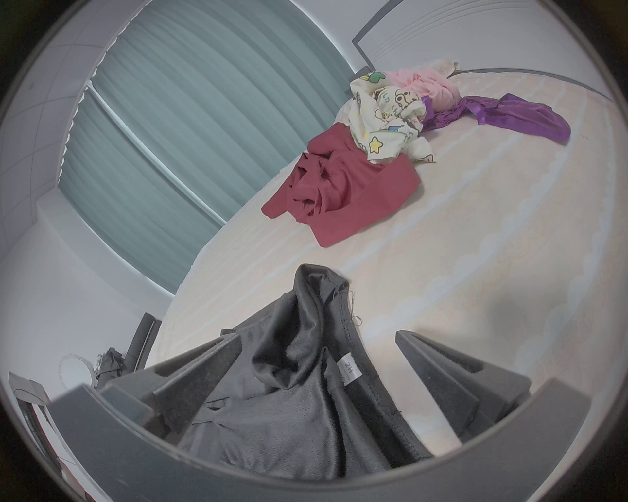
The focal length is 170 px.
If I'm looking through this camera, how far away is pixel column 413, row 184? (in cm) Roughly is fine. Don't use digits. sixteen centimetres
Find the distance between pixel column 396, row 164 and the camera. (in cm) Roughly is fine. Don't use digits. seventeen centimetres
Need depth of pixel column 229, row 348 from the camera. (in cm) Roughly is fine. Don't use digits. eight centimetres
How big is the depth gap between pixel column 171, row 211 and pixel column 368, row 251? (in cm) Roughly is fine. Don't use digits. one hundred twenty-seven centimetres
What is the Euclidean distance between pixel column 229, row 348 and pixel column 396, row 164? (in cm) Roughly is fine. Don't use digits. twenty-three centimetres
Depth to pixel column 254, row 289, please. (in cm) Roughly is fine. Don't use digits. twenty-nine centimetres
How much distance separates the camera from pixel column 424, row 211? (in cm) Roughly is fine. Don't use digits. sixteen centimetres
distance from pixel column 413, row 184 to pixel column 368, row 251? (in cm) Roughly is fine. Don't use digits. nine centimetres
